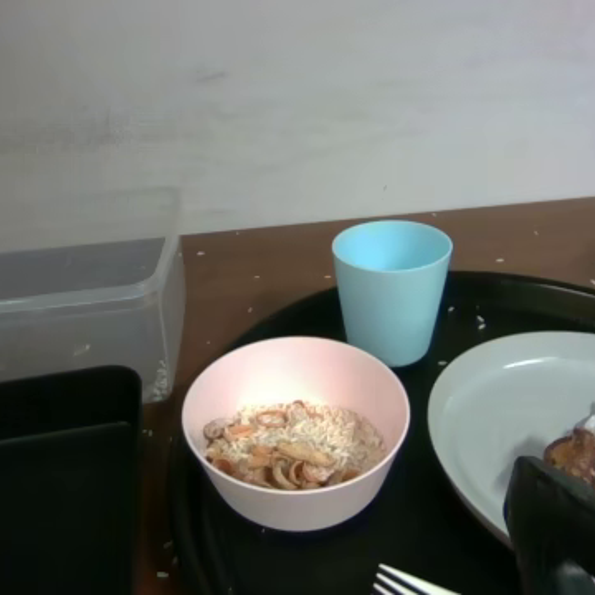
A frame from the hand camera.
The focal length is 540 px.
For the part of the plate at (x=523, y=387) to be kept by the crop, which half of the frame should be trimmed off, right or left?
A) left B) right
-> A) left
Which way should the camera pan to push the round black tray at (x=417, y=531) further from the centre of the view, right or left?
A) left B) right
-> A) left
